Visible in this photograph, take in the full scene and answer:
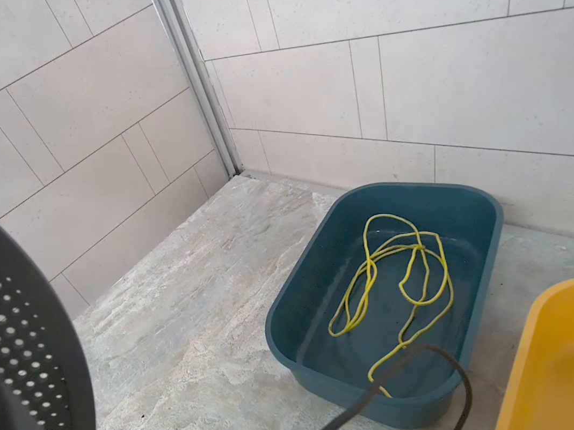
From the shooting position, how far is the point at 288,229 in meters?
0.544

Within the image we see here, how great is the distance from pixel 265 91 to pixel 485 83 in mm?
312

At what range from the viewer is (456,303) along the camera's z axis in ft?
1.222

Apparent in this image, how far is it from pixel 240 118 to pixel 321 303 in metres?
0.399

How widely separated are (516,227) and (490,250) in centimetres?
14.5

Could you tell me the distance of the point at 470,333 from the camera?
0.931ft

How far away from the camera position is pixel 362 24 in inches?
17.75

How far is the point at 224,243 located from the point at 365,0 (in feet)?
1.116

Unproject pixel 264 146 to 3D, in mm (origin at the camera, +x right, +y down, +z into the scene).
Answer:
(-49, -114, 688)

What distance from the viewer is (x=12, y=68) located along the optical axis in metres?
0.473

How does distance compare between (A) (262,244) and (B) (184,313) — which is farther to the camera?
(A) (262,244)

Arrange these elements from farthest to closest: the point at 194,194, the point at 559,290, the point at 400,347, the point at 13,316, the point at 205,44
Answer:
1. the point at 194,194
2. the point at 205,44
3. the point at 400,347
4. the point at 559,290
5. the point at 13,316

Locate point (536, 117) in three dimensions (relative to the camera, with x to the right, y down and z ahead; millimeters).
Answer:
(232, -83, 399)

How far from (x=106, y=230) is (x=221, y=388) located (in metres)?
0.379

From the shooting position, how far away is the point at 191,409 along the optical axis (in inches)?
14.05

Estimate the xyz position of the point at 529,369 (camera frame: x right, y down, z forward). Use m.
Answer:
(0.168, 0.104, 0.278)

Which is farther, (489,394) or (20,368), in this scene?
(489,394)

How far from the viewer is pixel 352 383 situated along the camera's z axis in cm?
33.6

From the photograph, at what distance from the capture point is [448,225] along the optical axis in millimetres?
429

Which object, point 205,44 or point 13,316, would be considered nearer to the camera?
point 13,316

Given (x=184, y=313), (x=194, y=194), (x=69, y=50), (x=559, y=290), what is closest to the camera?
(x=559, y=290)

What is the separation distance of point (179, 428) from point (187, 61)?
554 millimetres

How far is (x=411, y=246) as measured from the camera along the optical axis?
17.06 inches
